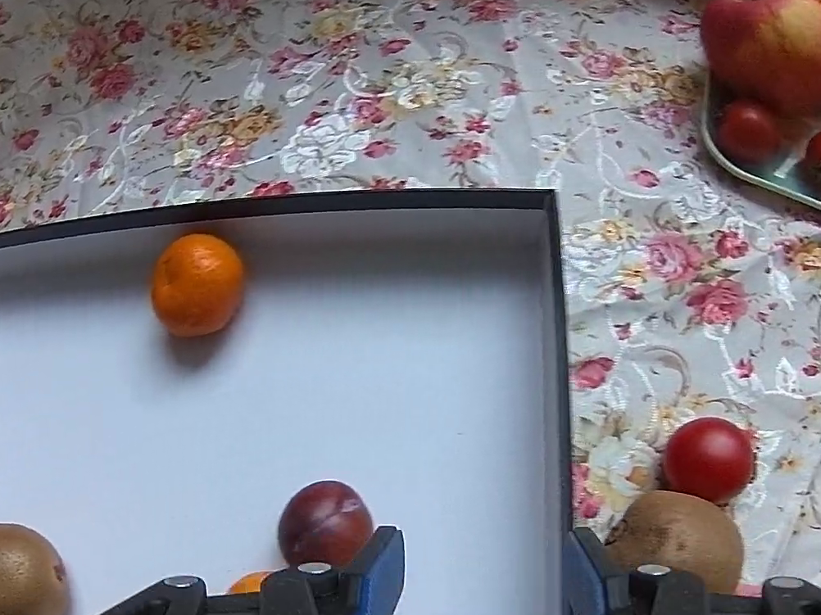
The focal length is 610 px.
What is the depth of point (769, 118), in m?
0.255
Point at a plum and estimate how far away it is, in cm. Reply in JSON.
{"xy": [324, 522], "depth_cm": 20.0}
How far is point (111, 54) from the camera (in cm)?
27.2
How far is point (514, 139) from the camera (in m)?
0.278
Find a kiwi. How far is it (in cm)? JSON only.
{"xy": [11, 580], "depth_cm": 18.2}
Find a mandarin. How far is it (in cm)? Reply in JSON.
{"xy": [197, 283], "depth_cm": 21.7}
